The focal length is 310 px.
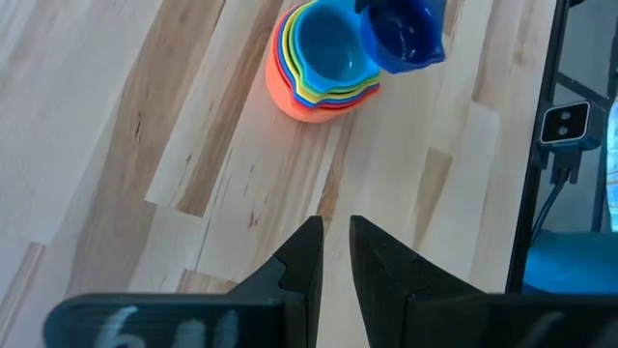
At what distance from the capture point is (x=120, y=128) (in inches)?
9.12

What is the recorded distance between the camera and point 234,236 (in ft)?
0.82

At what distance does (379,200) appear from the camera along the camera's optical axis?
0.29 meters

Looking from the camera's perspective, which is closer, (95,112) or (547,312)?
(547,312)

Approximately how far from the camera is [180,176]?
24.2 cm

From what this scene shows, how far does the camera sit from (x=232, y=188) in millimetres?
253

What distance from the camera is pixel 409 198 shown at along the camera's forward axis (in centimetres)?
30.3

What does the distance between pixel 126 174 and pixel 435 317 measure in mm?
240

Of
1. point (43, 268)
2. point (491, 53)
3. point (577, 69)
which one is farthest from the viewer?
point (577, 69)

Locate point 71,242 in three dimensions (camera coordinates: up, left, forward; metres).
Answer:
(-0.046, 0.167, 0.216)

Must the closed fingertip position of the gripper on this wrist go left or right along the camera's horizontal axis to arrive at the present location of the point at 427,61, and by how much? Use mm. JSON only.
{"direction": "right", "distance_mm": 58}

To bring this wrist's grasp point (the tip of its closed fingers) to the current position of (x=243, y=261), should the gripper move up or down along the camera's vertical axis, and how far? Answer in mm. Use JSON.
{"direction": "down", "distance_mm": 49}

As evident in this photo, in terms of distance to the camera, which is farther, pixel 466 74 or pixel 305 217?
pixel 466 74

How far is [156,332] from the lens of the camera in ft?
0.12

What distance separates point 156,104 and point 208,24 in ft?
0.26

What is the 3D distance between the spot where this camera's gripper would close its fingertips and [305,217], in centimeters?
16.2

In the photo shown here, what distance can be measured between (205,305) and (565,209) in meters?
0.42

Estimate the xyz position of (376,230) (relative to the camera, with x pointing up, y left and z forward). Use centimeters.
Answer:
(-1.6, -1.9, 9.2)

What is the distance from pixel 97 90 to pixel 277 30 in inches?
5.55

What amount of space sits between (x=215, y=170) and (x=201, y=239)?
5.5 cm

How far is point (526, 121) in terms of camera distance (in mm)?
360

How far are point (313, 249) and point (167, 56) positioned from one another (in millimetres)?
233

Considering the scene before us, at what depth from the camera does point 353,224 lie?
0.10 m

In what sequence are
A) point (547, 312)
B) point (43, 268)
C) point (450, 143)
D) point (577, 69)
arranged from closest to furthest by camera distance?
point (547, 312) < point (43, 268) < point (450, 143) < point (577, 69)

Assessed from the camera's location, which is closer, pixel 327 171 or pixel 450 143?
pixel 327 171

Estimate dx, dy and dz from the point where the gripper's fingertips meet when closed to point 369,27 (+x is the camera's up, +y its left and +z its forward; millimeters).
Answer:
(102, -23, 65)

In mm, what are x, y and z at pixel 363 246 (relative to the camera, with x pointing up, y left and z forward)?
(-19, -15, 87)
